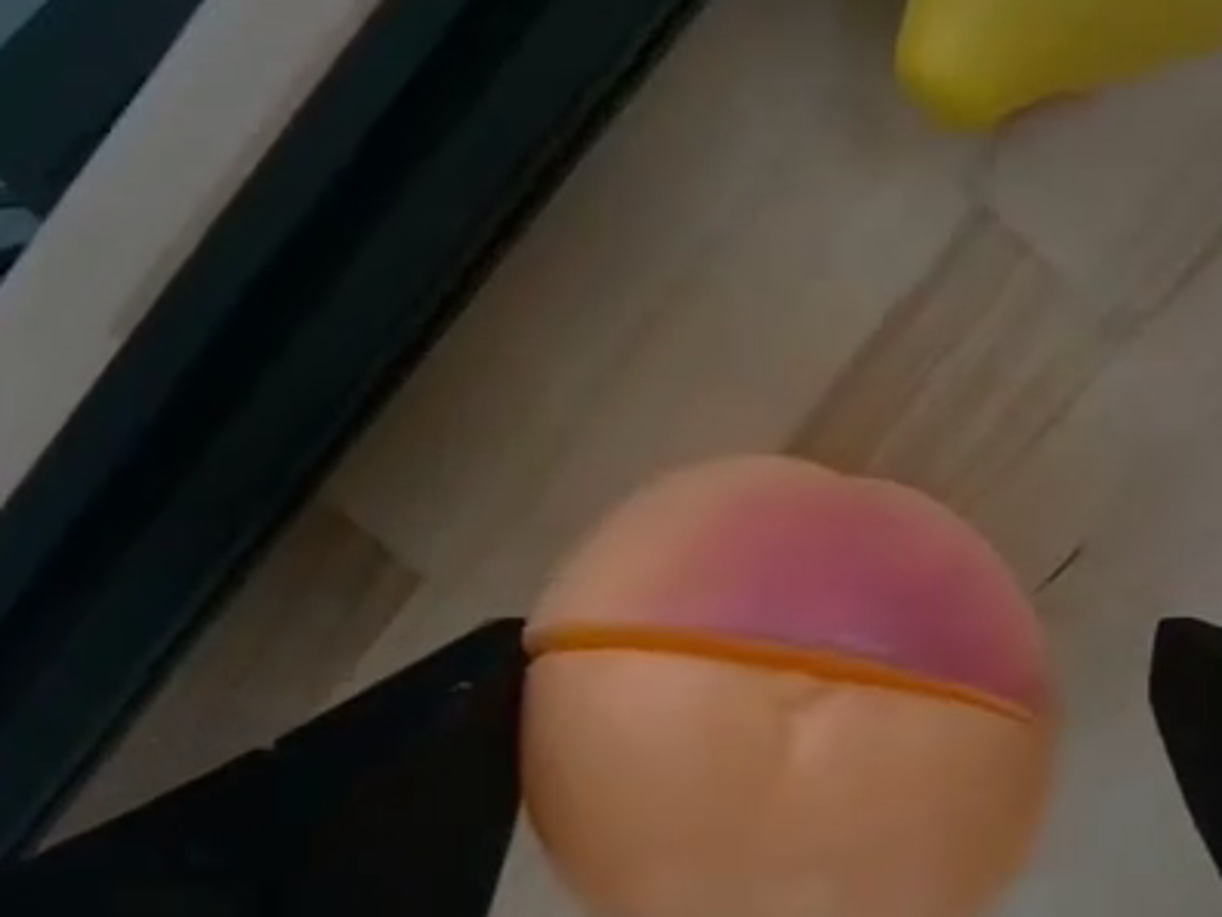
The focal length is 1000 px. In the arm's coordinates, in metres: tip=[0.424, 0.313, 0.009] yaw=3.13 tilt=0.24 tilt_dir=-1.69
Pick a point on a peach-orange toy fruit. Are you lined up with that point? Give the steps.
Peach-orange toy fruit: at (791, 736)
Spot straight below the gripper: (851, 675)
Gap right in the image ≈ -0.008 m
Gap up in the image ≈ 0.003 m
Image right, in the arm's axes = (cos(yaw), sin(yaw)) = (cos(3.13), sin(3.13)) = (-1.000, 0.012)
Image up, in the arm's axes = (-sin(yaw), cos(yaw)) = (-0.012, -1.000)
Move = gap right · image right + gap up · image up = -0.008 · (-1.000, 0.012) + 0.003 · (-0.012, -1.000) = (0.008, -0.003) m
Goal = tip + move = (0.424, 0.313) + (0.008, -0.003) = (0.432, 0.310) m
Distance to move = √(0.008² + (-0.003)²) = 0.009 m
Lined up (within 0.02 m)? 0.009 < 0.02, so yes
